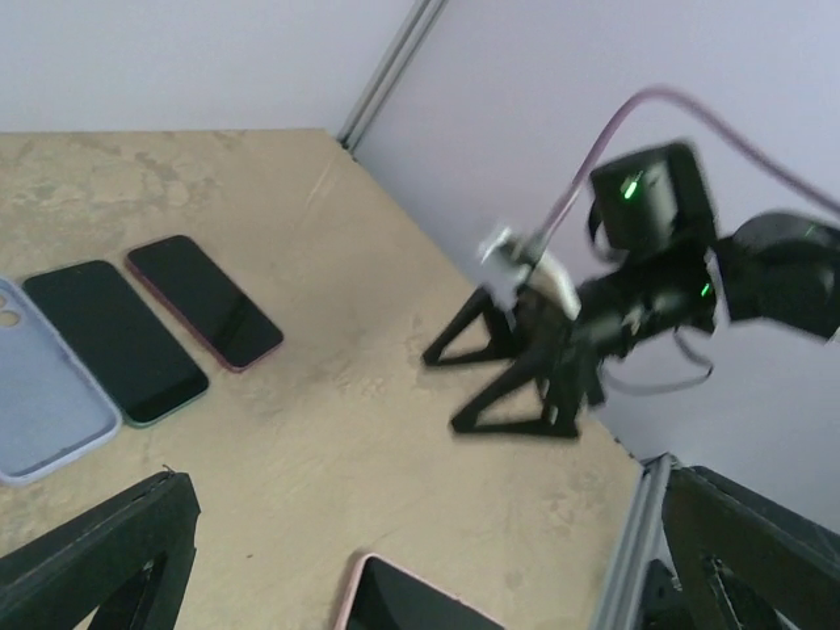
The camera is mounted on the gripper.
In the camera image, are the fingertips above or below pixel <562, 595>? In the camera image, the fingertips are above pixel <562, 595>.
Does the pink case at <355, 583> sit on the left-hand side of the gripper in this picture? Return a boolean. true
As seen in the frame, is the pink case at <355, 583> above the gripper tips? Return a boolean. False.
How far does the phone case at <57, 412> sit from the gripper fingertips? Close to 350 mm.
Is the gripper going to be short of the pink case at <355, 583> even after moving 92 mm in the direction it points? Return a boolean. true
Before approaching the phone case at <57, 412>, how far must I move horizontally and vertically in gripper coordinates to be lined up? You'd move 249 mm to the left and 134 mm down.
